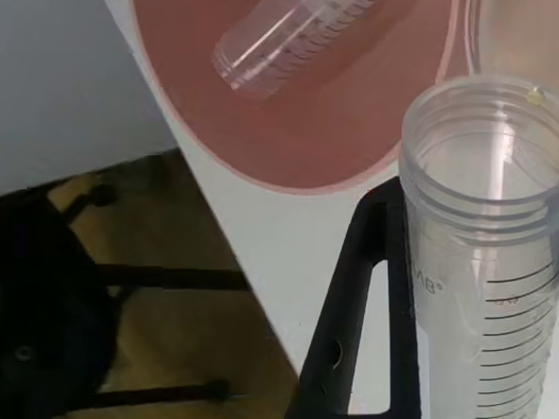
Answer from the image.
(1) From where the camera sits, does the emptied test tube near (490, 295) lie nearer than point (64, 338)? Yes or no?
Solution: Yes
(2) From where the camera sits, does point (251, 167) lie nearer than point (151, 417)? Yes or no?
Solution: Yes
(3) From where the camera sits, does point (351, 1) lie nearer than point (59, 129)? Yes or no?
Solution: Yes
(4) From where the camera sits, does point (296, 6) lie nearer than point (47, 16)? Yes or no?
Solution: Yes
